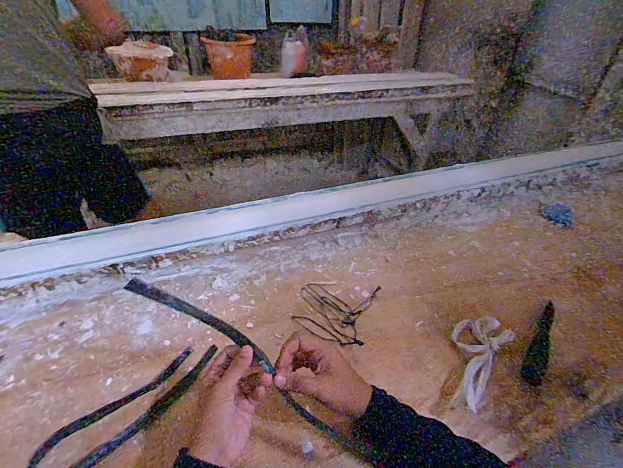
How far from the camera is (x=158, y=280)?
1.965 feet

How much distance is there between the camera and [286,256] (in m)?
0.652

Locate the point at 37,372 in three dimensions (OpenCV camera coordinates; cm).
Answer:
(-39.4, 19.9, 45.0)

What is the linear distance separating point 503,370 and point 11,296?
82.0cm

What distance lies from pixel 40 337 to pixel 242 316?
1.025ft

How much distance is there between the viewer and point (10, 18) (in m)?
0.737

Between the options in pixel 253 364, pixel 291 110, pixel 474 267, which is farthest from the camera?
pixel 291 110

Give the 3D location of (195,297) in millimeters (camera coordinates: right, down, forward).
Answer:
(-208, 113, 561)

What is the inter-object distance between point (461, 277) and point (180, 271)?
568mm

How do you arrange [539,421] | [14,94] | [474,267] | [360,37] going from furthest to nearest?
[360,37], [14,94], [474,267], [539,421]

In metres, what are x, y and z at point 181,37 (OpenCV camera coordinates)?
(-0.833, -1.258, 2.006)

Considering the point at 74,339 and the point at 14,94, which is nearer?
the point at 74,339

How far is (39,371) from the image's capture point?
451 mm

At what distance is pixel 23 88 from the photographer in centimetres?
82.5

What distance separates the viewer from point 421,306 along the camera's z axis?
57.4 centimetres

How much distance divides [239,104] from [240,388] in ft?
4.321

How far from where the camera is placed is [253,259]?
0.643 m

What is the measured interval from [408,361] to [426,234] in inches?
13.57

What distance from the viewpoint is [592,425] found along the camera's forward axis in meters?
0.410

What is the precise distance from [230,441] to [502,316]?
48.4 centimetres

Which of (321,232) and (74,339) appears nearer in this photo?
(74,339)

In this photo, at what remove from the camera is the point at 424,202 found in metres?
0.782

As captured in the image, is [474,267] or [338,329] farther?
[474,267]
